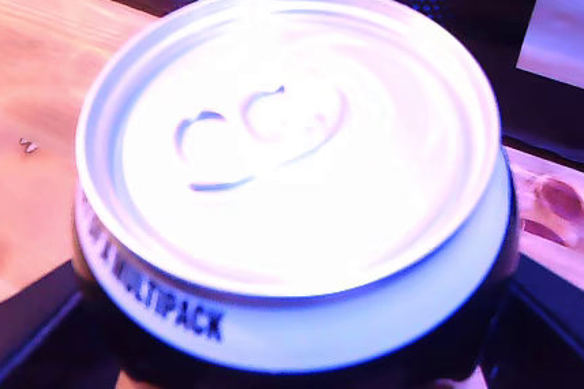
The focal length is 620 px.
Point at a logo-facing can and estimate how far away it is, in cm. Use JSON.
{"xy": [298, 228], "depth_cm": 7.0}
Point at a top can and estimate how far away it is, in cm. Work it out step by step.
Location: (288, 139)
Endpoints: (77, 141), (498, 141)
Size in pixels = 498 - 77 = 421 px
Actual size: about 5.3 cm
Depth = focal length * actual size / size in pixels = 620 * 5.3 / 421 = 7.8 cm
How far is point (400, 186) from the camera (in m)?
0.074
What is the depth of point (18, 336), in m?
0.084
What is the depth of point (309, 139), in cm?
7.9
